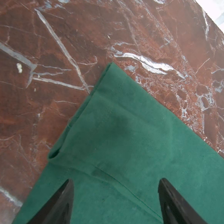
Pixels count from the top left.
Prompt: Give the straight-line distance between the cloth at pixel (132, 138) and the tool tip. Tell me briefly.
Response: About 6.9 cm from the cloth at pixel (132, 138).

